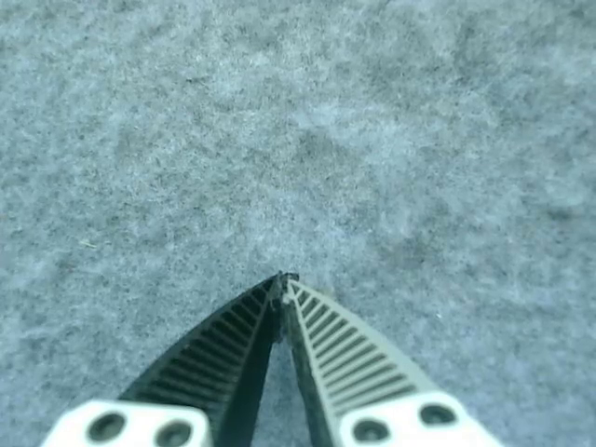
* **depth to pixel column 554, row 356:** 5.1 in
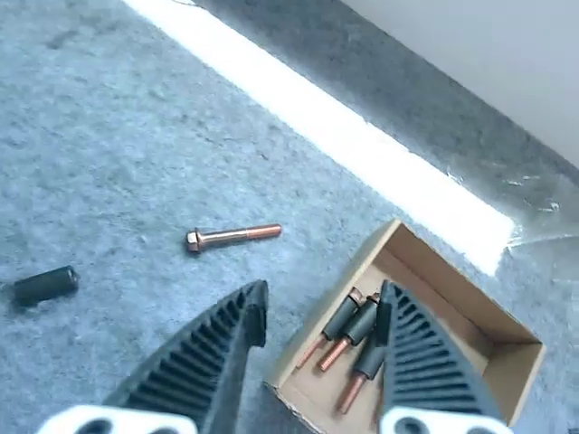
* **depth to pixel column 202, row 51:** 14.7 in
